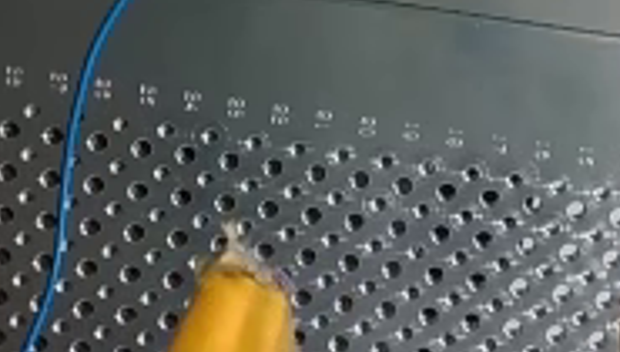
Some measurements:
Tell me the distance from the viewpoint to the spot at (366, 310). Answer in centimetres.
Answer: Estimated at 47.2 centimetres.
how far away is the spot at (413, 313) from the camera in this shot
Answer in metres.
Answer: Estimated at 0.469 metres.
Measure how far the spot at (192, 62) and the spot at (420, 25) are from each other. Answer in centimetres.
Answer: My estimate is 10.3 centimetres.
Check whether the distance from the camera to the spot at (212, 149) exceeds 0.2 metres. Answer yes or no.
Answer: yes
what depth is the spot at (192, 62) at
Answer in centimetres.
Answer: The camera is 46.0 centimetres from the spot at (192, 62).
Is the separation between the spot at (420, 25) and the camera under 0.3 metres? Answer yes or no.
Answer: no
